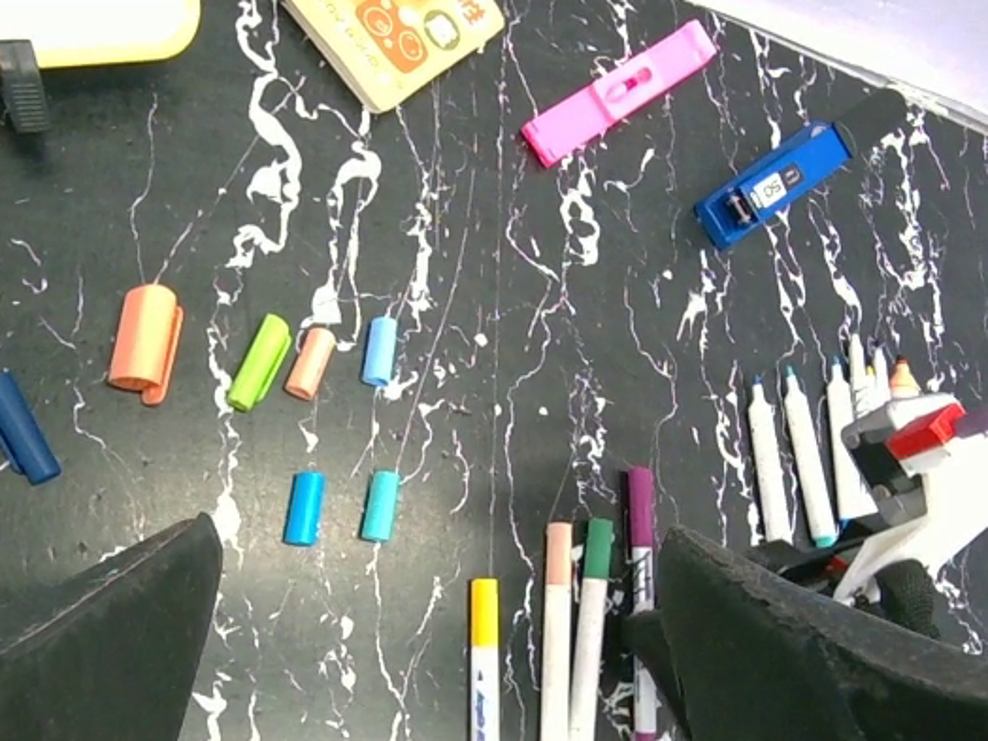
Q: Relative to my gripper, is the blue cap at (x=0, y=404) on the left or the right?
A. left B. right
A: A.
Q: Looking at the image, is the purple cap at (x=638, y=476) situated on the gripper's left or right?
A. left B. right
A: B.
Q: Going 4.5 centimetres along the direction the fingers point: short of the teal cap at (x=596, y=566) still?
A. No B. Yes
A: B.
Q: How much does the wrist need to advance for the fingertips to be even with the blue cap at (x=0, y=404)?
A. 10.2 centimetres B. 16.7 centimetres
A: A.
Q: tool tip to the white pen at (x=772, y=498), distance please
A. 17.4 centimetres B. 33.9 centimetres C. 65.9 centimetres D. 9.0 centimetres
A: B.
